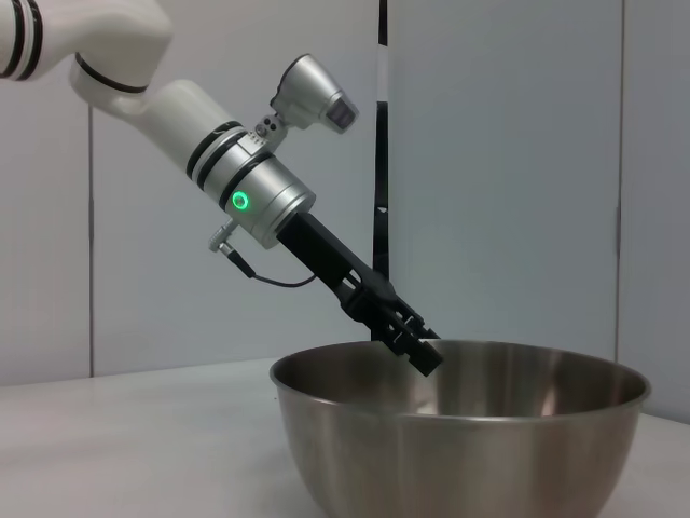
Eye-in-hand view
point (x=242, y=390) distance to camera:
0.74 m
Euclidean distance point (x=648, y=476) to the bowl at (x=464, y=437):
0.26 m
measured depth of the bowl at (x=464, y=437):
0.31 m
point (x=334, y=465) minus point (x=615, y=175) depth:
-0.32 m
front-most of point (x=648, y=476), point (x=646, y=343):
point (x=648, y=476)
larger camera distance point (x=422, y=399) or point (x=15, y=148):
point (x=15, y=148)
